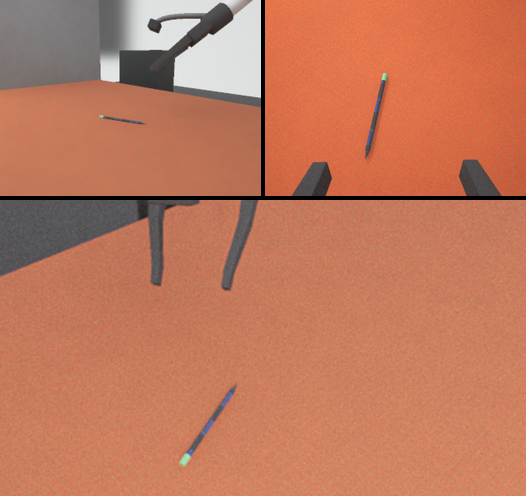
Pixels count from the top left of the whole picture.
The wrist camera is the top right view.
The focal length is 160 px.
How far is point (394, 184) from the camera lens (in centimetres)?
22.4

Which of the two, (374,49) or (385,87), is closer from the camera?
(385,87)

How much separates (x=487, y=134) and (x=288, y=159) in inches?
12.21

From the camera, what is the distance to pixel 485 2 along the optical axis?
0.33 metres

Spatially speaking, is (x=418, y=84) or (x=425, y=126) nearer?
(x=425, y=126)

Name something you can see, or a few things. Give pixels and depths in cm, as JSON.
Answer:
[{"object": "pen", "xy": [375, 114], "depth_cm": 25.7}]

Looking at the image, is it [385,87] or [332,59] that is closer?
[385,87]

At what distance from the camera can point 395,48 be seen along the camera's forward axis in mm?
311

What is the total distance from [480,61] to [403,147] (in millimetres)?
201

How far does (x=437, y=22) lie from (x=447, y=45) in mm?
59

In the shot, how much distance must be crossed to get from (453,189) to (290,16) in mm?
482

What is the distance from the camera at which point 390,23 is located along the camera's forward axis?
0.34 m

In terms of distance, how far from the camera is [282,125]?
0.904ft

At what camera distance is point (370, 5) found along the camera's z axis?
1.188 feet

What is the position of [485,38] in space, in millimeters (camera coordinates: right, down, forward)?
(170, -111, 298)

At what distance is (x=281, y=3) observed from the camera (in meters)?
0.40

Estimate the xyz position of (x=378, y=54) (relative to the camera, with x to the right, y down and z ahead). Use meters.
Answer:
(-0.032, -0.084, 0.309)

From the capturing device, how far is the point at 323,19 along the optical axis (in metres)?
0.36
